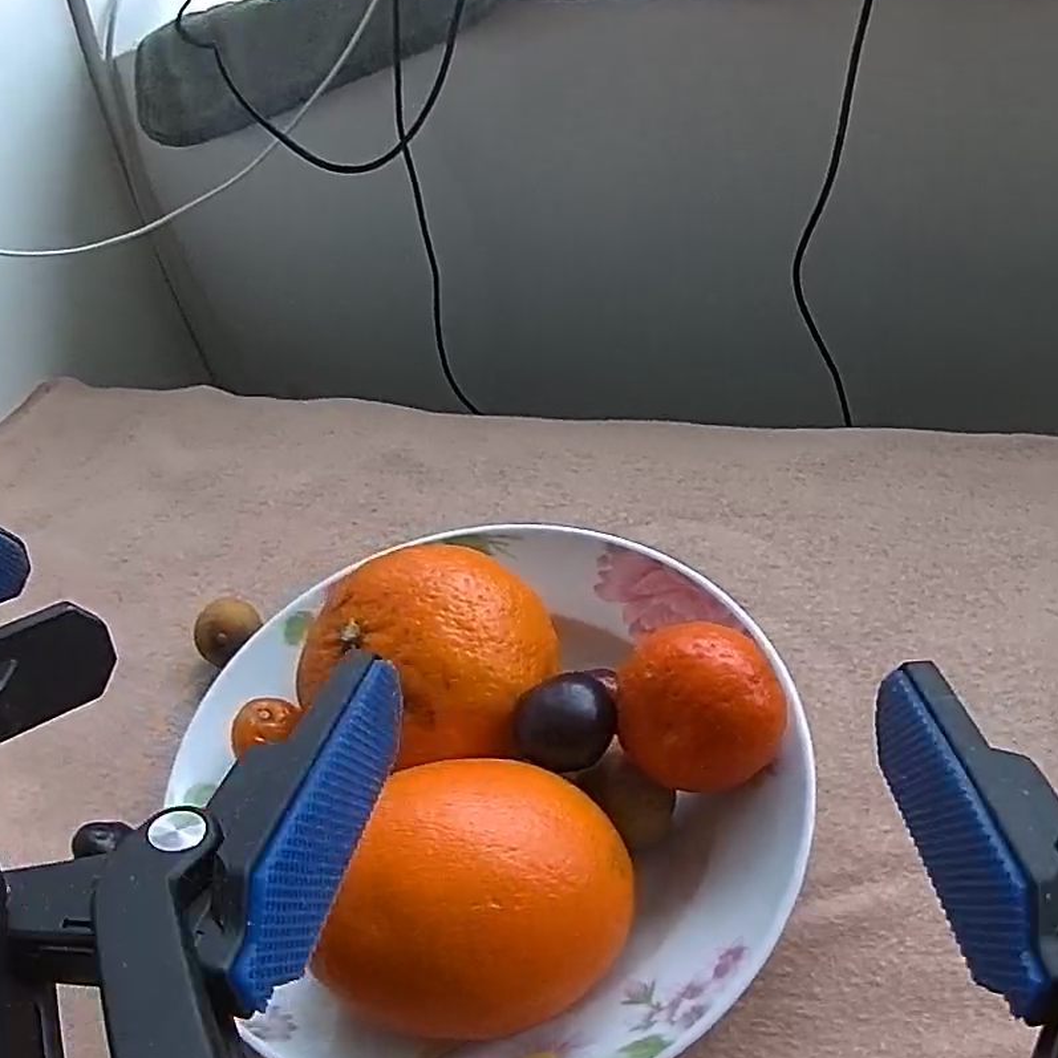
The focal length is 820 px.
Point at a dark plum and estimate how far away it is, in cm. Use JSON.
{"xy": [563, 716], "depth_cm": 18.1}
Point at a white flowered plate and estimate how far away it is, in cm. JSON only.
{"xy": [759, 863], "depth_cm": 17.0}
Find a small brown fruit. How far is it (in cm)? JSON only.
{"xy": [227, 625], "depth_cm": 25.8}
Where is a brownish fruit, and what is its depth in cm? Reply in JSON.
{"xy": [640, 801], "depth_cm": 18.5}
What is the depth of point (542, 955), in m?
0.138
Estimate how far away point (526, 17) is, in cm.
37.4
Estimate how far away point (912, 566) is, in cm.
26.4
